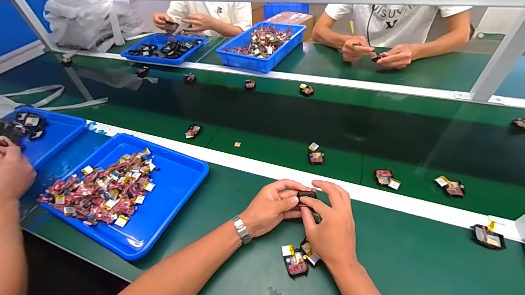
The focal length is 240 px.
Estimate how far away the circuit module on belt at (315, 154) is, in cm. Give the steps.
Edges: (314, 141), (314, 164)
True size ≈ 5.8 cm
Size in the image = 164 − 141 = 23 px
Depth = focal length × true size ÷ size in the image = 240 × 5.8 ÷ 23 = 60.5 cm
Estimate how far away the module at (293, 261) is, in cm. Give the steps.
Edges: (290, 243), (298, 275)
True size ≈ 6.1 cm
Size in the image = √((298 − 290)² + (275 − 243)²) = 33 px
Depth = focal length × true size ÷ size in the image = 240 × 6.1 ÷ 33 = 44.4 cm
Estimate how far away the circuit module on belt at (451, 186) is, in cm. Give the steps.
Edges: (434, 180), (465, 191)
True size ≈ 7.2 cm
Size in the image = √((465 − 434)² + (191 − 180)²) = 33 px
Depth = focal length × true size ÷ size in the image = 240 × 7.2 ÷ 33 = 52.4 cm
